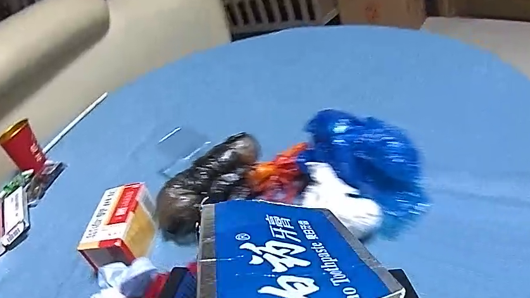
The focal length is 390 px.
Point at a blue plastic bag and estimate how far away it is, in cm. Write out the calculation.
Pixel: (370, 152)
Edges: (312, 118), (426, 208)
Size in the image = √((426 - 312)² + (208 - 118)²) = 145 px
Actual size ≈ 11.7 cm
Depth = focal length × actual size / size in the image = 390 × 11.7 / 145 = 31.5 cm
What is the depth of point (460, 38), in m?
1.93
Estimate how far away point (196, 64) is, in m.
0.72
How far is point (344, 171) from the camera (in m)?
0.30
